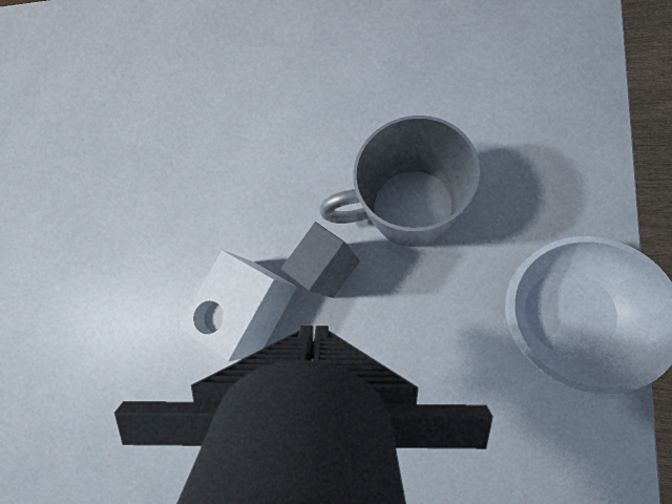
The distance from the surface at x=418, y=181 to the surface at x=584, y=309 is 153mm.
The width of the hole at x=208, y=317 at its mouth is 24mm.
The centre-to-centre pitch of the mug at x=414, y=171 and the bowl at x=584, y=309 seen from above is 137mm.
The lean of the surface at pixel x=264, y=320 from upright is 0°.
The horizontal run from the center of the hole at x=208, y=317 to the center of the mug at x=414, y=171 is 173mm.
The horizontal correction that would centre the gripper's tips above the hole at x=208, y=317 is 97mm.
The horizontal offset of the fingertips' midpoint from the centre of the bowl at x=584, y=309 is 158mm.
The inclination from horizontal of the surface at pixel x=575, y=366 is 47°.
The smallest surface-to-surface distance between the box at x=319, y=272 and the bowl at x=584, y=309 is 108mm.
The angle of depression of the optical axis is 74°.
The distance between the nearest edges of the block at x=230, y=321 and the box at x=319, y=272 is 12mm.
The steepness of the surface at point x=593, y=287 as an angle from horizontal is 1°.
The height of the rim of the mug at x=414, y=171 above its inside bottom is 70mm.
